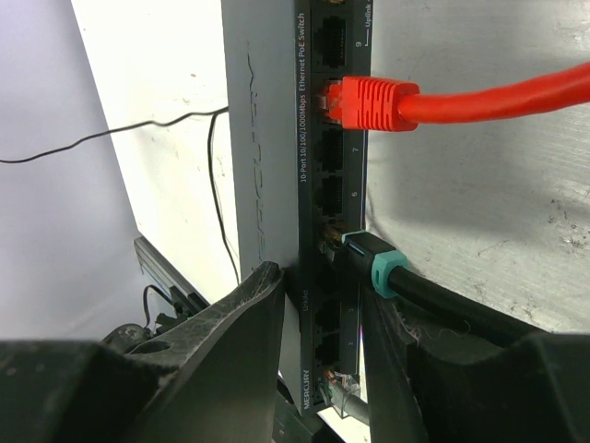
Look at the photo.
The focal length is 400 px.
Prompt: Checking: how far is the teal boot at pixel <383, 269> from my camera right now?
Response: 10 cm.

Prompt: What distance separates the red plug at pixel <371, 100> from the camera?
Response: 10 cm.

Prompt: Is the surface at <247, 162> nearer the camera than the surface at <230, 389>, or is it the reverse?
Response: The surface at <230, 389>.

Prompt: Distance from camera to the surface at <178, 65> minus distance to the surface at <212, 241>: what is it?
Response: -10 cm.

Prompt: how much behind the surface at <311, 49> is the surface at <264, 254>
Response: 5 cm.

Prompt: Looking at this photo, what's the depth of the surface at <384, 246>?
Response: 11 cm.

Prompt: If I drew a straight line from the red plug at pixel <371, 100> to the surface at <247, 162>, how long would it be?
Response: 7 cm.

